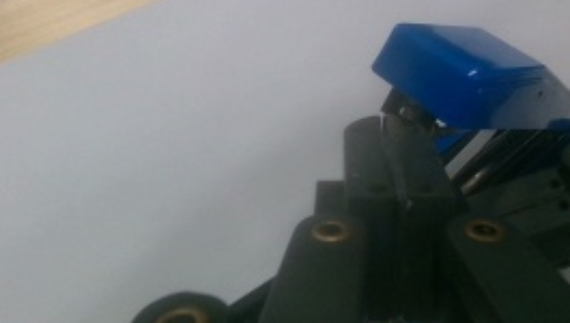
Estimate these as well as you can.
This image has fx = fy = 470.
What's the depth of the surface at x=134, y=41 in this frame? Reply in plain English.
Estimated at 24.9 cm.
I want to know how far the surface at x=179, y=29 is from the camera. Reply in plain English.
Its depth is about 25.5 cm.
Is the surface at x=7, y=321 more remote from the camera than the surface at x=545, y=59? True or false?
False
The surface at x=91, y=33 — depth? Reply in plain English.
Estimated at 25.5 cm.
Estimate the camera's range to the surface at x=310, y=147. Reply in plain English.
The depth is 19.9 cm.
